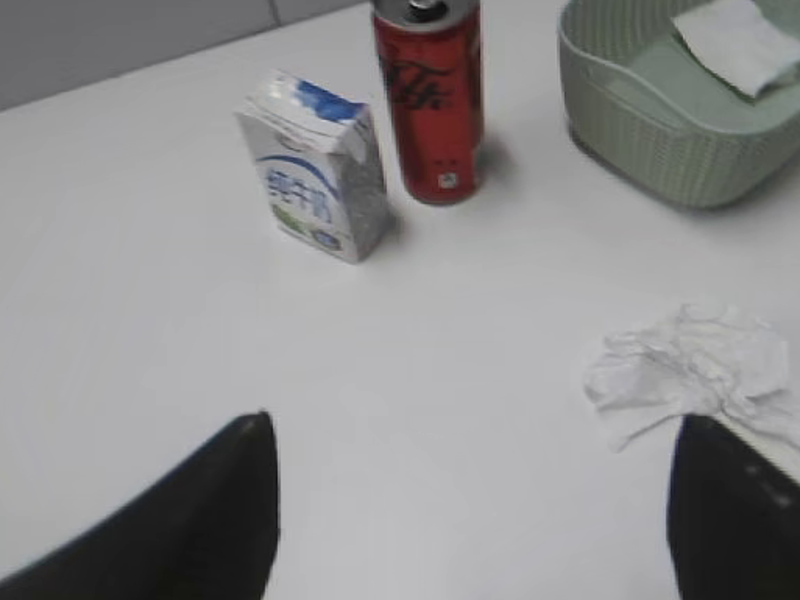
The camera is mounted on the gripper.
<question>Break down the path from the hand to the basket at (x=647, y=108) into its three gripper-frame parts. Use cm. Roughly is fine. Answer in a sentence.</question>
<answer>The gripper-frame move from the fingertips to the basket is 10 cm to the right, 1 cm up and 30 cm forward.</answer>
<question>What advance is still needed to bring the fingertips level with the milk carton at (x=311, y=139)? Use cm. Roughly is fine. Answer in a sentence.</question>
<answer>The approach-axis offset between the TCP and the milk carton is 26 cm.</answer>
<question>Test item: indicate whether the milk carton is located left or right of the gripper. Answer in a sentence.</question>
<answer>To line up with the milk carton, the gripper must shift left.</answer>
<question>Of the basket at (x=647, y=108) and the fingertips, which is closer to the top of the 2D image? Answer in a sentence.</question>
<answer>The basket at (x=647, y=108) is nearer the top of the 2D image than the fingertips.</answer>
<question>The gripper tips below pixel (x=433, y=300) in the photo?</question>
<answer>Yes.</answer>
